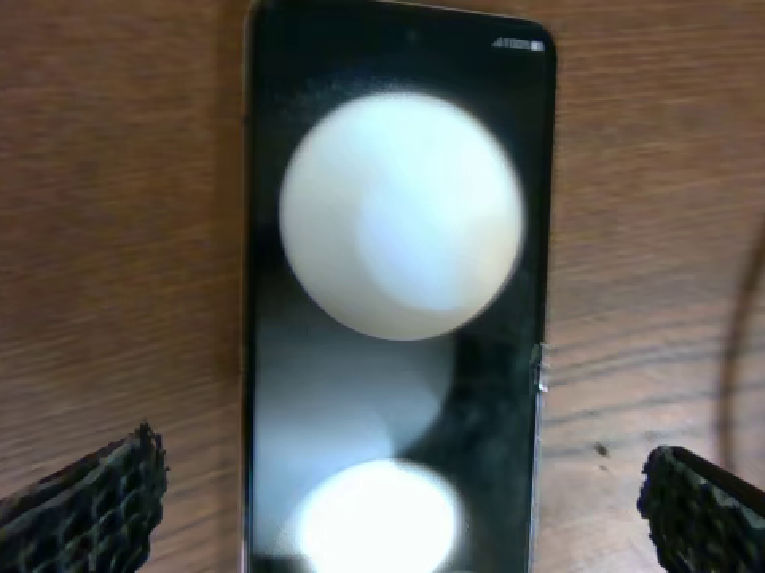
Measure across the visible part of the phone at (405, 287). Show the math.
Physical span ~ 7.3 cm
Endpoints: (245, 286), (545, 288)
Span in the image = sqrt((545 - 245)**2 + (288 - 286)**2) = 300 px
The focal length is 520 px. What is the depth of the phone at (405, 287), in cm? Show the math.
Distance from the camera = focal length * physical span / span in the image = 520 * 7.3 / 300 = 12.7 cm
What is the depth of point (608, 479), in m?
0.142
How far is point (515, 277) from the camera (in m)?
0.130
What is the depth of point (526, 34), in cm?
12.7
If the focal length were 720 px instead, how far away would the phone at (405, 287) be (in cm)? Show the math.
Distance from the camera = focal length * physical span / span in the image = 720 * 7.3 / 300 = 17.5 cm
